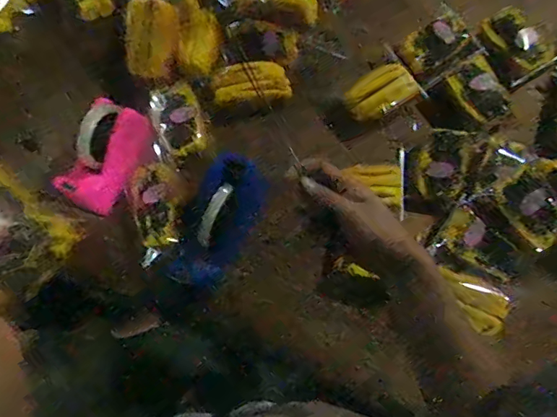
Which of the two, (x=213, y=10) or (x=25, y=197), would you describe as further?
(x=213, y=10)

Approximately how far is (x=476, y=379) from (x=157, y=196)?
1.584 feet

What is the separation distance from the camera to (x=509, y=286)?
63.9cm

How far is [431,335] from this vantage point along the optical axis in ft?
2.080

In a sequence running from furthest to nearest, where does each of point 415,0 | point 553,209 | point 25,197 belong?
point 415,0 > point 553,209 > point 25,197

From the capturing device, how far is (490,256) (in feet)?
2.111

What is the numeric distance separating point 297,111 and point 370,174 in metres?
0.145

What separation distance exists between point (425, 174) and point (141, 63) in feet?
1.421

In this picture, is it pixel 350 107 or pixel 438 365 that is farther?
pixel 350 107

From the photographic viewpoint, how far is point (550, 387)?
1.956 feet

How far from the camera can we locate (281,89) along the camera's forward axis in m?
0.709

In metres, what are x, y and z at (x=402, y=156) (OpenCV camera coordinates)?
(0.174, -0.073, 0.674)

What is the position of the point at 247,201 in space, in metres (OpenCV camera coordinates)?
(-0.041, -0.009, 0.651)

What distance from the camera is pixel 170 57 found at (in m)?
0.701

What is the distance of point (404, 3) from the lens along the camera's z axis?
706 mm

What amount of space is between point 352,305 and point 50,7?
621mm

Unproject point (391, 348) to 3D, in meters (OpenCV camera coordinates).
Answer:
(0.150, 0.187, 0.642)

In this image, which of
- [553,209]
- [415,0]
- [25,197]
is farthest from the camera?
[415,0]

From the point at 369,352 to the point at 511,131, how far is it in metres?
0.374

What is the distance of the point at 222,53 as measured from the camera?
2.323 ft

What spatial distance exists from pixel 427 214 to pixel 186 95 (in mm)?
383

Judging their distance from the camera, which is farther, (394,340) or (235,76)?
(235,76)

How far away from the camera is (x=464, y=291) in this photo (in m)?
0.629
